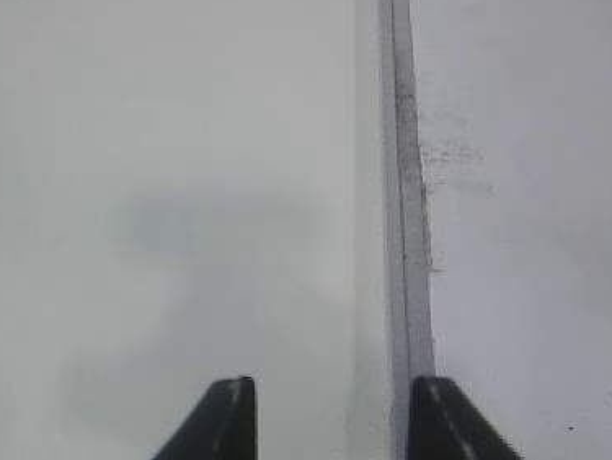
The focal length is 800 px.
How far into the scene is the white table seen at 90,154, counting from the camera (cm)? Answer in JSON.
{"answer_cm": 43.8}
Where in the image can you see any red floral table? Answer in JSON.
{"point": null}
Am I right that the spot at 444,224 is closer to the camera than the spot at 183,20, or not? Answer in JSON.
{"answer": true}
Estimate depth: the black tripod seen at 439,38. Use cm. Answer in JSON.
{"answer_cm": null}
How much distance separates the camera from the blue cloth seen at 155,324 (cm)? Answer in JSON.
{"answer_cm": null}
